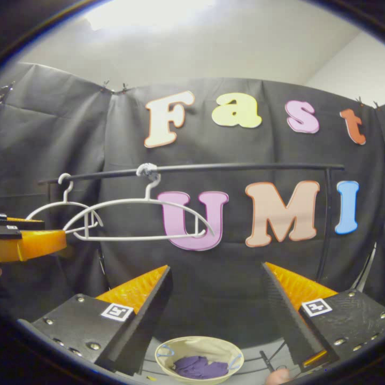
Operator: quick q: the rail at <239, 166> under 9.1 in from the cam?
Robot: no
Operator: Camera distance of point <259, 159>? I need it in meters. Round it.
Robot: 0.70 m
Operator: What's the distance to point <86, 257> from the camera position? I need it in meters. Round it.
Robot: 0.62 m
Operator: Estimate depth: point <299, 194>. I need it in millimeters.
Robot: 645 mm
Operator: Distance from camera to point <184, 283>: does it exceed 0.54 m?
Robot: yes
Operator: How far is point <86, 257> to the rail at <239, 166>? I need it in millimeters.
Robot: 758 mm
